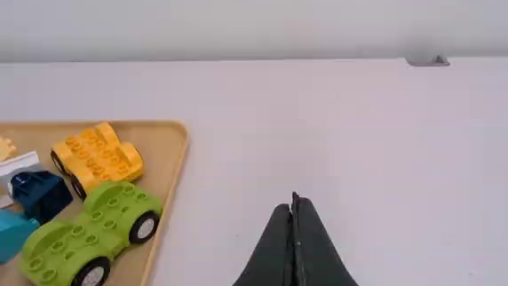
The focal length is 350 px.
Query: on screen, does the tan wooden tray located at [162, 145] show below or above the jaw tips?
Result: Above.
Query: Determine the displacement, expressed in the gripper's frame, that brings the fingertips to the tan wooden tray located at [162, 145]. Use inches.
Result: 5.7 in left; 5.9 in down; 9.9 in forward.
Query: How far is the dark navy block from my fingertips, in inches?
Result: 11.5 in.
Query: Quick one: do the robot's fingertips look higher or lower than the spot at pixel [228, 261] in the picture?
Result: Higher.
